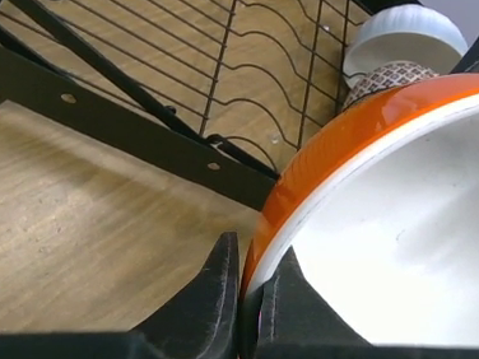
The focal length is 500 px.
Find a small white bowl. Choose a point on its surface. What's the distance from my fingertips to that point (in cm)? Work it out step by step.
Where the fingertips would meet: at (258, 248), depth ≈ 14.9 cm
Small white bowl: at (410, 32), depth ≈ 42.8 cm
Ahead = object depth - fingertip depth = 42.8 - 14.9 = 27.9 cm
Right of the fingertips ≈ 11.9 cm
Down from the fingertips ≈ -15.1 cm
Straight-line distance = sqrt(ahead^2 + right^2 + down^2) = sqrt(27.9^2 + 11.9^2 + (-15.1)^2) = 33.9 cm
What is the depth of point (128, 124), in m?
0.29
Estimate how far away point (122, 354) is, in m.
0.04
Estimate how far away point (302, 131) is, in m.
0.46
